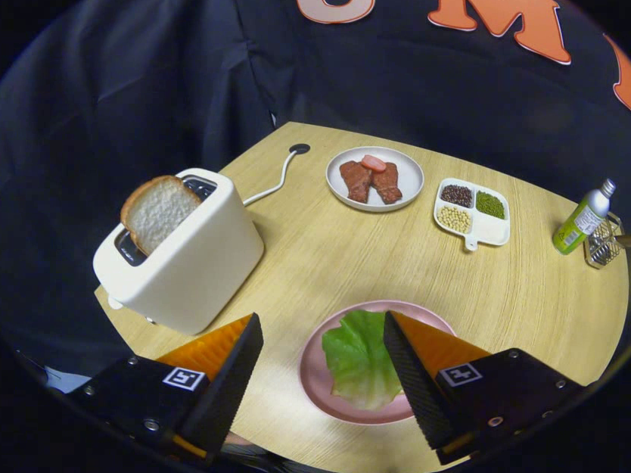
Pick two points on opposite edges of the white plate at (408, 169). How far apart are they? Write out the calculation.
Actual span ≈ 20.3 cm
Opposite edges: (327, 178), (424, 178)
Span in the image = 424 − 327 = 97 px
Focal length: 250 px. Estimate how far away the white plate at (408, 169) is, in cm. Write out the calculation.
Distance = focal length × actual span ÷ span in the image = 250 × 20.3 ÷ 97 = 52.3 cm
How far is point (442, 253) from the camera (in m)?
0.37
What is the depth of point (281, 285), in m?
0.35
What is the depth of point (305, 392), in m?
0.20
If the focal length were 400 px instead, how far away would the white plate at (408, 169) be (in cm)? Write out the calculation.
Distance = focal length × actual span ÷ span in the image = 400 × 20.3 ÷ 97 = 83.7 cm
